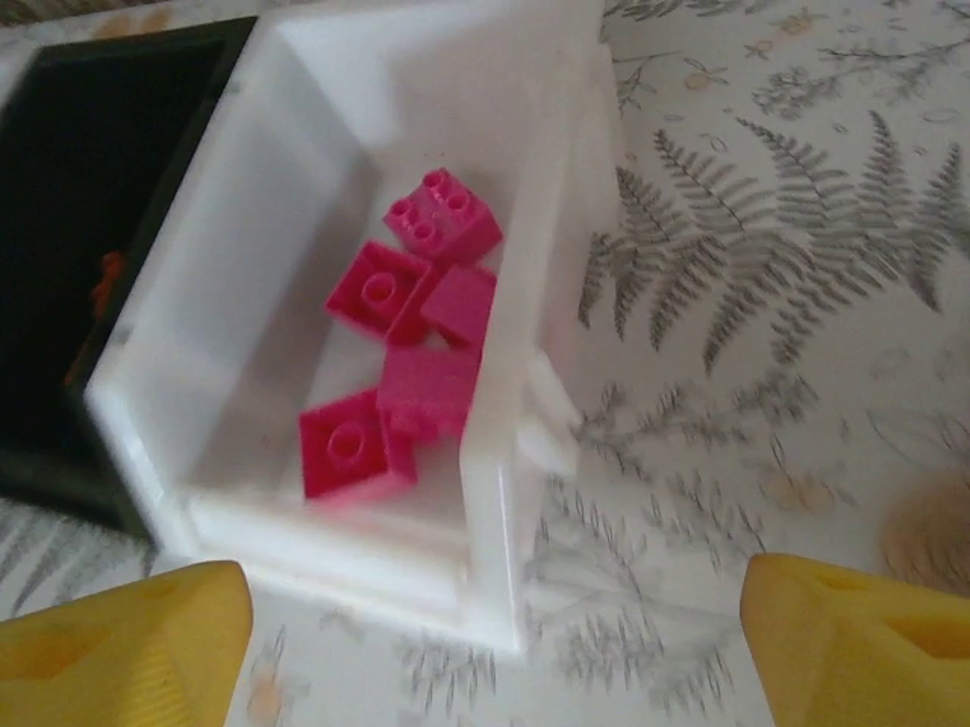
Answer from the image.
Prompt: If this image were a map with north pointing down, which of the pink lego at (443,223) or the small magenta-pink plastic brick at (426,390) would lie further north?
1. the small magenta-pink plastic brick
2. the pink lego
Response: 1

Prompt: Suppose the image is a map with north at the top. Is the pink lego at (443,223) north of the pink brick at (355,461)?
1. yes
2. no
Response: 1

